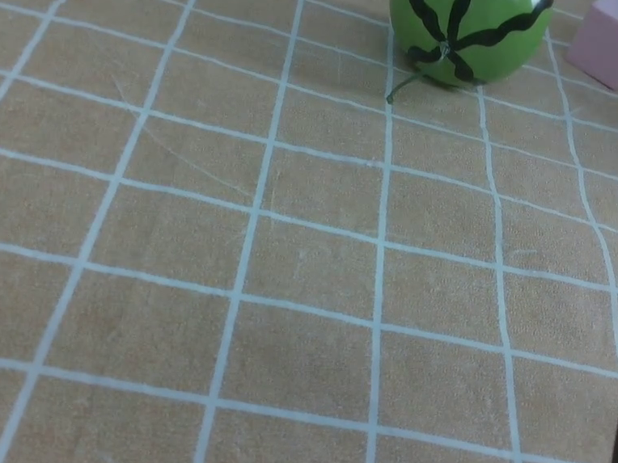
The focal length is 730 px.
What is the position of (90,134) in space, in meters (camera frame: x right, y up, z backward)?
(-0.075, 0.034, -0.265)

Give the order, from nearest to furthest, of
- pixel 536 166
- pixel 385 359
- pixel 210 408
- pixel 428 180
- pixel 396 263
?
pixel 210 408
pixel 385 359
pixel 396 263
pixel 428 180
pixel 536 166

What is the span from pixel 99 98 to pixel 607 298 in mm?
205

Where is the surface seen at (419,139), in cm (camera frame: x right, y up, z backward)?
(4.7, 3.9, -30.8)

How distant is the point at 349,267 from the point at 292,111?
80 mm

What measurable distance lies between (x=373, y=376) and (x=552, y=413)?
6.2cm

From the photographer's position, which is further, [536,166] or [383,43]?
[383,43]

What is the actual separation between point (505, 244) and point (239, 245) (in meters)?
0.104

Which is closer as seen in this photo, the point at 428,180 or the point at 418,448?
the point at 418,448

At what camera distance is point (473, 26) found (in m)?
0.299

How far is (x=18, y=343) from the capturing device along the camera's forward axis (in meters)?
0.207

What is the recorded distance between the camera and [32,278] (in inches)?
8.72

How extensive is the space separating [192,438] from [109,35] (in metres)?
0.176

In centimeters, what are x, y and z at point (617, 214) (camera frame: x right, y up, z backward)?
(13.5, 0.8, -30.9)

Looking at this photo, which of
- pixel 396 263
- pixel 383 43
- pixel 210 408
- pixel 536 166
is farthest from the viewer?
pixel 383 43

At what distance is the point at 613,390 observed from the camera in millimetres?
245

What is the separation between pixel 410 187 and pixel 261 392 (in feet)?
0.364

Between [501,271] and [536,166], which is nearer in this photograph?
[501,271]

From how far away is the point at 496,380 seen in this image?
236mm

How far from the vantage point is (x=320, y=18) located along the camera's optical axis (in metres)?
0.351

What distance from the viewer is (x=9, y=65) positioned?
0.912 feet

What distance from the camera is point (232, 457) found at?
0.198 m

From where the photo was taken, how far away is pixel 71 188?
247mm
